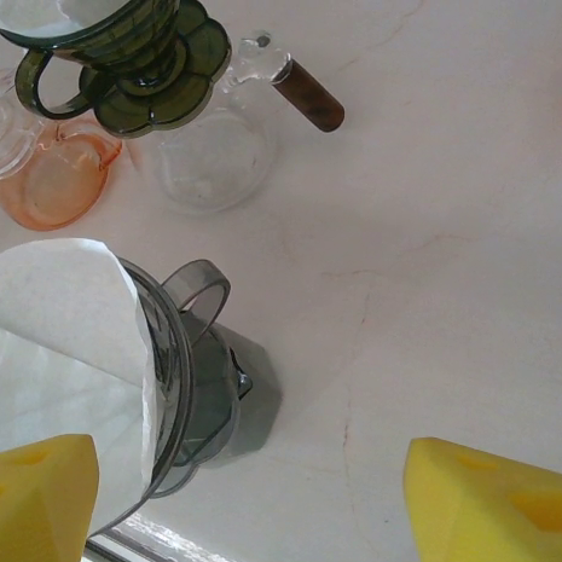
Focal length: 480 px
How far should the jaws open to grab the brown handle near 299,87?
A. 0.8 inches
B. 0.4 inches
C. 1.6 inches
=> A.
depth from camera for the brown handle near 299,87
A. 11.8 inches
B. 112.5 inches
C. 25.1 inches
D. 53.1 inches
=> A.
